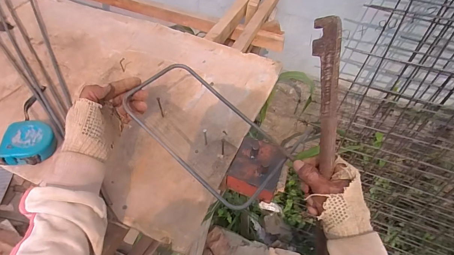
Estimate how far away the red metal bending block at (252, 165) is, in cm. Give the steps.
Edge pixels: (264, 141), (245, 196)
True span ≈ 11.1 cm
Span in pixels = √((264 − 245)² + (196 − 141)²) = 58 px
Focal length ≈ 270 px
Distance = focal length × true span / span in pixels = 270 × 11.1 / 58 = 51.7 cm
